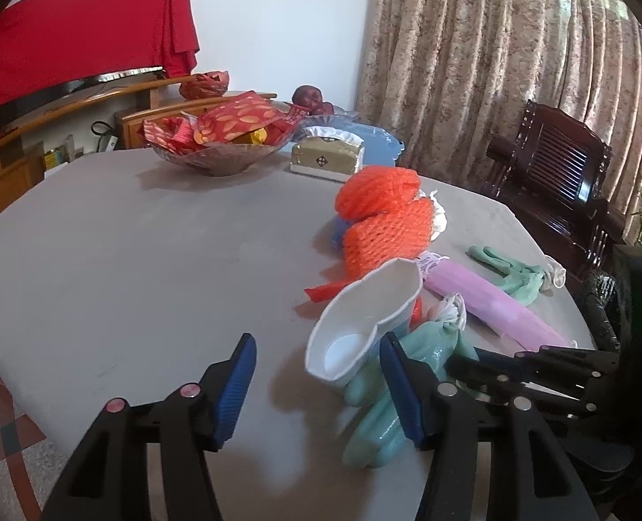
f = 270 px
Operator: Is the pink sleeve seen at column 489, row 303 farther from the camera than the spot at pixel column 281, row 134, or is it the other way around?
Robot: the spot at pixel column 281, row 134
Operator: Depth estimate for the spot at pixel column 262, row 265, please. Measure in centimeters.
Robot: approximately 26.0 cm
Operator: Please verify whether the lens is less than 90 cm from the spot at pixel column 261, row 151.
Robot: yes
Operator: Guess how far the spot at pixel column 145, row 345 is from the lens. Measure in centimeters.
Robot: approximately 16.9 cm
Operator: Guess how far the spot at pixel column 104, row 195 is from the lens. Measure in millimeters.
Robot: approximately 357 mm
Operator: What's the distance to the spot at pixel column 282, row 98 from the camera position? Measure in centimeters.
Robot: approximately 176.7 cm
